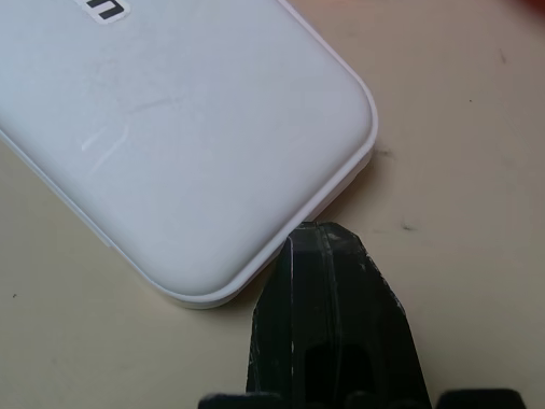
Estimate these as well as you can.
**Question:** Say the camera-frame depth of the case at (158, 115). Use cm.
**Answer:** Approximately 12.9 cm

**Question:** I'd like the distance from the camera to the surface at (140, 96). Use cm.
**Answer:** Approximately 13.1 cm

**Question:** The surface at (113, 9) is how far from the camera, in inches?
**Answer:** Approximately 5.6 in

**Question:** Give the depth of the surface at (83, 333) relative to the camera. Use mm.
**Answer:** Approximately 129 mm

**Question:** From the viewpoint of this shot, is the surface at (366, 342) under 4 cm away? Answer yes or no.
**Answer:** No

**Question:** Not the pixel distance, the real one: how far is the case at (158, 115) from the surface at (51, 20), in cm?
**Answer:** Approximately 5.1 cm

